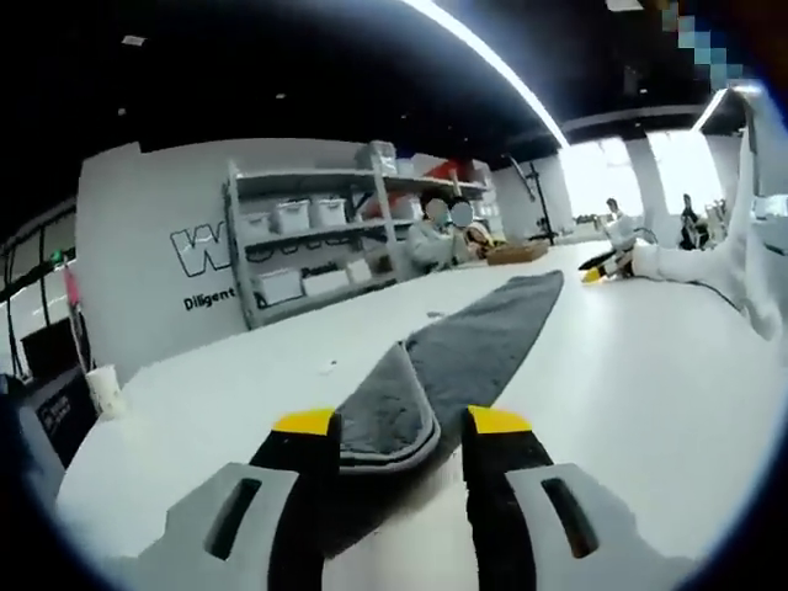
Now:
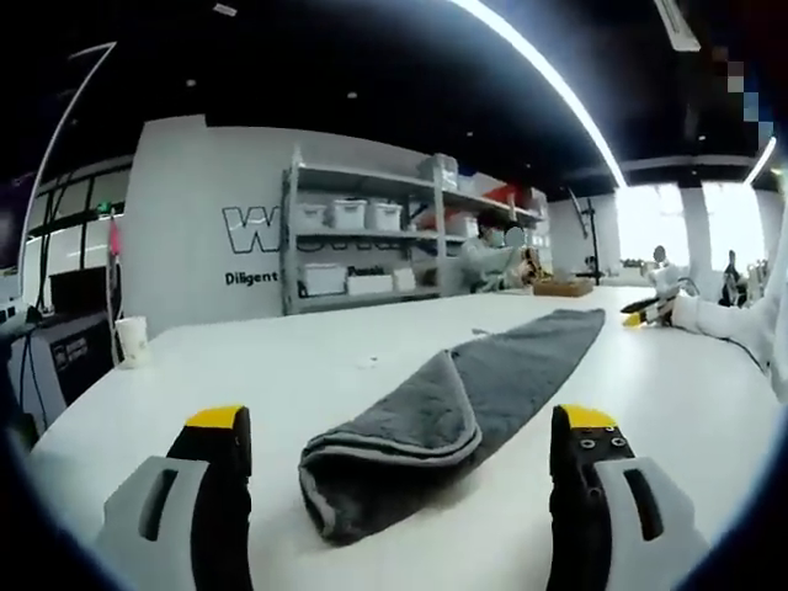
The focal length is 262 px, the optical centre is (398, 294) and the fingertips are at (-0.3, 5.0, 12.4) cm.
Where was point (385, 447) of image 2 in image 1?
[345, 459]
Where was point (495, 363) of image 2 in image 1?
[454, 344]
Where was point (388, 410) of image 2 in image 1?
[346, 417]
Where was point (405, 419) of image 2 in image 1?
[362, 424]
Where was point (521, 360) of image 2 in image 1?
[481, 336]
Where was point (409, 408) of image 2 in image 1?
[366, 411]
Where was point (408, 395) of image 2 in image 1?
[364, 397]
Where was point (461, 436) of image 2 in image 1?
[419, 435]
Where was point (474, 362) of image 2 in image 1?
[433, 346]
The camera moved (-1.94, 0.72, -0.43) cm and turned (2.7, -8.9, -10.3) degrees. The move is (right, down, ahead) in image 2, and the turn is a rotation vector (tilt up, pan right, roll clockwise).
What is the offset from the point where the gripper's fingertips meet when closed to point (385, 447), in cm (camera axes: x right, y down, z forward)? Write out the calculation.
Match in image 1: (345, 459)
Lens distortion: too large to triangulate
Depth by eye ≈ 13.2 cm
Right of the camera ≈ -0.7 cm
Down from the camera ≈ 8.8 cm
From the fingertips = (right, down, depth) - fingertips = (-0.7, 8.8, 13.2) - (-0.3, 5.0, 12.4) = (-0.4, 3.8, 0.8) cm
If I closed now, would that point be between the fingertips? no
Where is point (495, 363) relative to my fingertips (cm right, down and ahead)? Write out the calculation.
Match in image 1: (454, 344)
Lens distortion: too large to triangulate
Depth by eye ≈ 31.7 cm
Right of the camera ≈ 12.6 cm
Down from the camera ≈ 9.1 cm
From the fingertips = (right, down, depth) - fingertips = (12.6, 9.1, 31.7) - (-0.3, 5.0, 12.4) = (12.9, 4.1, 19.3) cm
If I closed now, would that point be between the fingertips? no
